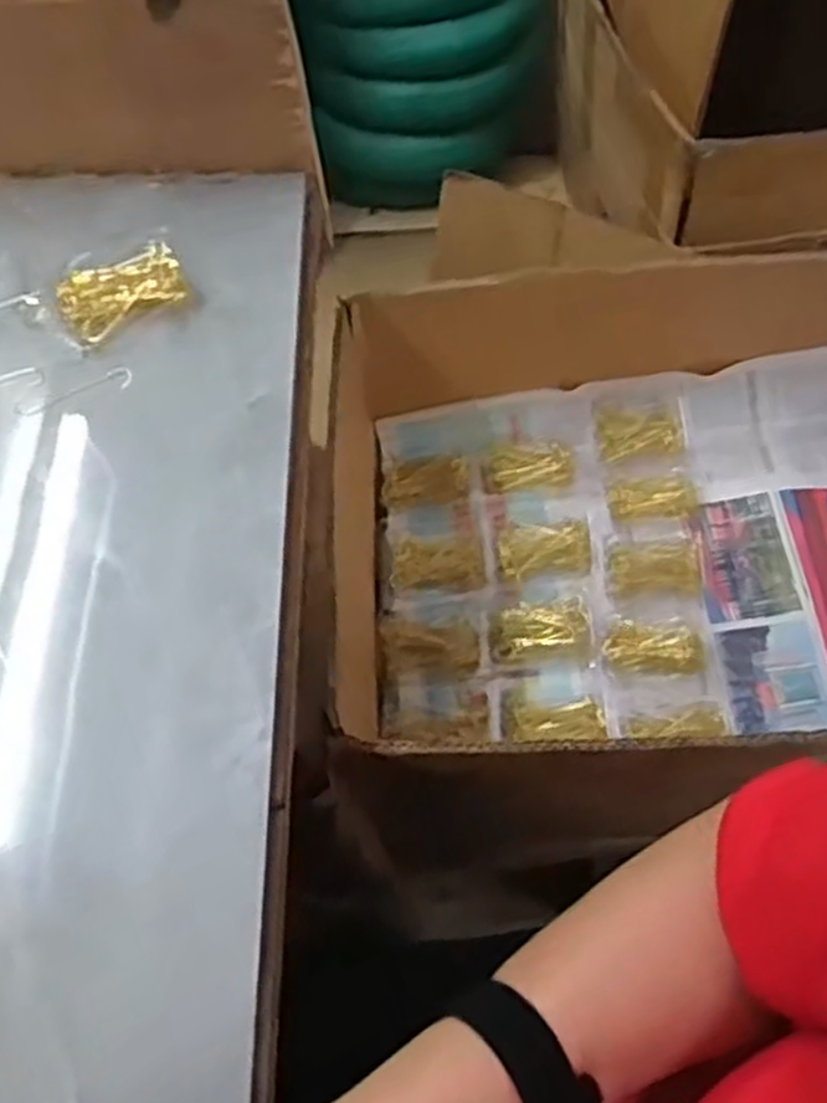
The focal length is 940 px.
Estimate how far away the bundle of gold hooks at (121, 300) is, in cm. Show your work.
Opposite edges: (61, 321), (179, 260)
True size ≈ 7.7 cm
Size in pixels = √((179 - 61)² + (321 - 260)²) = 133 px
Depth = focal length × true size / size in pixels = 940 × 7.7 / 133 = 54.4 cm
